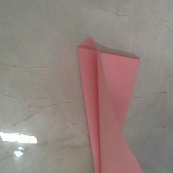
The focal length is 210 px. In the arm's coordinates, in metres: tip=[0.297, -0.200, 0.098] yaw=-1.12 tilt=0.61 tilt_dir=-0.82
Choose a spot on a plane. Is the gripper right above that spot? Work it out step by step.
Plane: at (111, 112)
Going straight down, the gripper lands at: (20, 92)
Offset right in the picture ~ 0.083 m
Offset up in the picture ~ -0.037 m
Picture right, in the arm's axes = (cos(yaw), sin(yaw)) = (cos(-1.12), sin(-1.12)) = (0.436, -0.900)
Picture up, in the arm's axes = (-sin(yaw), cos(yaw)) = (0.900, 0.436)
Move = offset right * picture right + offset up * picture up = 0.083 * (0.436, -0.900) + (-0.037) * (0.900, 0.436) = (0.003, -0.091) m
Goal = tip + move = (0.297, -0.200) + (0.003, -0.091) = (0.300, -0.291) m
Distance to move = sqrt(0.003**2 + (-0.091)**2) = 0.091 m
Lined up (within 0.02 m)? 0.091 >= 0.02, so no
